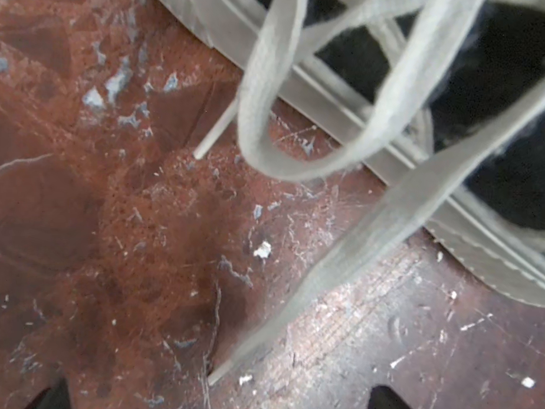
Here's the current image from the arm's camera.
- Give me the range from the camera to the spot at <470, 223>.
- 11.4 centimeters.
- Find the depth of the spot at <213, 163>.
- 13.2 centimeters.
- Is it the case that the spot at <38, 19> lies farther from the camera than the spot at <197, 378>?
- No.
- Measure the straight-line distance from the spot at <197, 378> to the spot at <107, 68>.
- 10.1 centimeters.
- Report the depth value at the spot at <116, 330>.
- 12.8 centimeters.
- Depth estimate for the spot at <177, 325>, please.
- 13.3 centimeters.
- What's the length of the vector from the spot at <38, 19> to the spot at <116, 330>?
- 9.7 centimeters.
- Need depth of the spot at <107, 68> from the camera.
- 12.1 centimeters.
